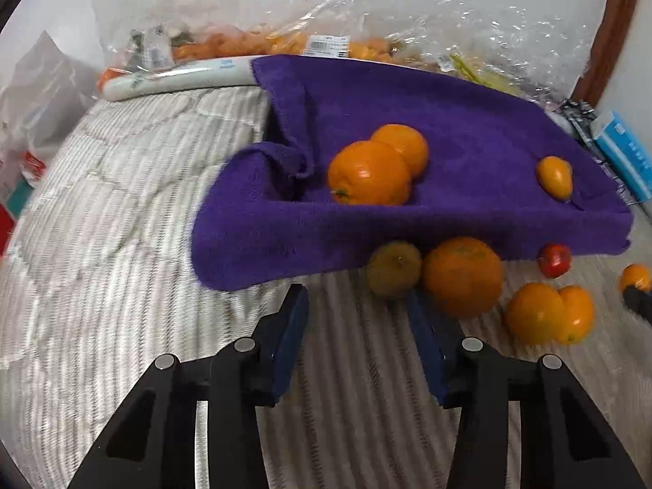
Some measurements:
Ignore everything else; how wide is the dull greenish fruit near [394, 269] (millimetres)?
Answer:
26
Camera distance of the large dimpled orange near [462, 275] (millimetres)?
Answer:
116
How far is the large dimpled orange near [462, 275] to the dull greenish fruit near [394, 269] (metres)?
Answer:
0.031
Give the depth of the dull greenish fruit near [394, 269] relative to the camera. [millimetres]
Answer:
120
